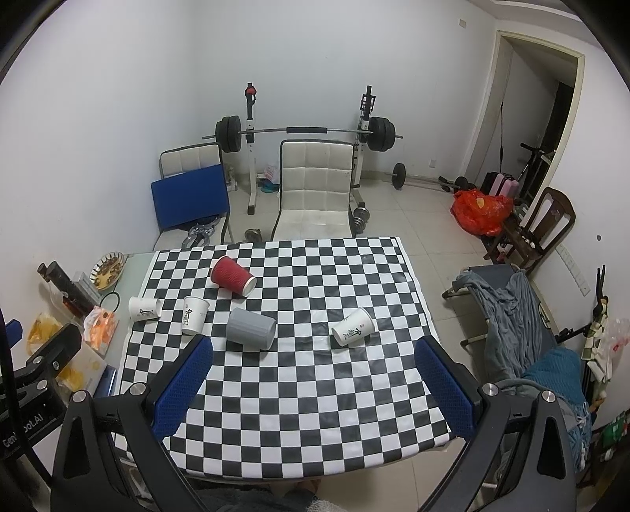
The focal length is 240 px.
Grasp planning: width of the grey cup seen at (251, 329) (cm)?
10.7 cm
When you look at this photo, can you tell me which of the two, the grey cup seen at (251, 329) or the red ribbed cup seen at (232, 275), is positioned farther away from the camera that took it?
the red ribbed cup
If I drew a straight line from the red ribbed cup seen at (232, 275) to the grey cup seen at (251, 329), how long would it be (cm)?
16.7 cm
